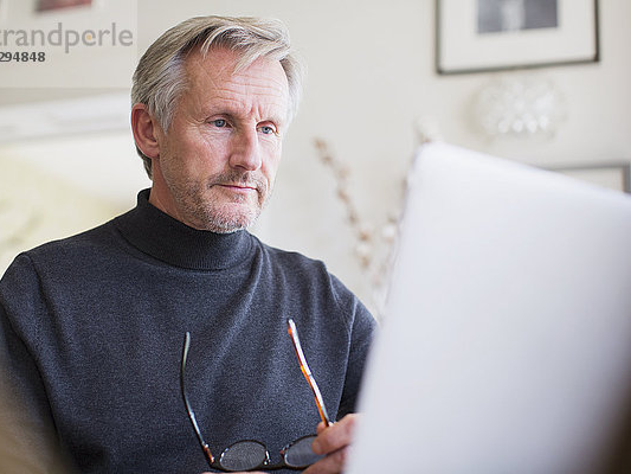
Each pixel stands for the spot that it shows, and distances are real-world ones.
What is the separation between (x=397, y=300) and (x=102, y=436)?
2.71 feet

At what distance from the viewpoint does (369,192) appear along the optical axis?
2747 millimetres

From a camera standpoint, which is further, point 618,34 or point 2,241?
point 2,241

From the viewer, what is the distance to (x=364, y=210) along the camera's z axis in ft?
9.04

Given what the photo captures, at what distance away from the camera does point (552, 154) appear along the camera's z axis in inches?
100

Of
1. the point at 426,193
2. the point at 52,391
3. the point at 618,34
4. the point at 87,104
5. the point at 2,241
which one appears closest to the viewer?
the point at 426,193

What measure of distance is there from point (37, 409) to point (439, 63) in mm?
1938

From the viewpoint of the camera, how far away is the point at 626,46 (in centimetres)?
250

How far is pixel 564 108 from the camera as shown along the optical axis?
254cm

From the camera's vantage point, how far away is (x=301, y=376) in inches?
54.1

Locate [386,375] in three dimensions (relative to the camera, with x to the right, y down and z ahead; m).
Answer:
(0.05, 0.10, 0.56)

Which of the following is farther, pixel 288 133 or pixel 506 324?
pixel 288 133

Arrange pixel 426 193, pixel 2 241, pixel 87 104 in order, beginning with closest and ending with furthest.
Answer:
pixel 426 193
pixel 87 104
pixel 2 241

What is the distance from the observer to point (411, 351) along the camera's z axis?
57cm

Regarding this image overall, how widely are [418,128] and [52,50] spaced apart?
63.9 inches

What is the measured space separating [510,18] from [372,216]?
85 centimetres

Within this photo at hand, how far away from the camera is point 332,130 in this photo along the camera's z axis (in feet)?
9.22

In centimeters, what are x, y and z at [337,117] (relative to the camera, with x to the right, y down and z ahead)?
(8, -44, 281)

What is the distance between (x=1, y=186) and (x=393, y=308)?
12.3 ft

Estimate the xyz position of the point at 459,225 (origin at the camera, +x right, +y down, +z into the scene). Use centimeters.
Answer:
(11, -1, 57)

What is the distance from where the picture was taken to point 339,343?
1.43 m

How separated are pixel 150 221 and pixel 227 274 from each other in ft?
0.57

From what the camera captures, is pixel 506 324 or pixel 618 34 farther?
pixel 618 34
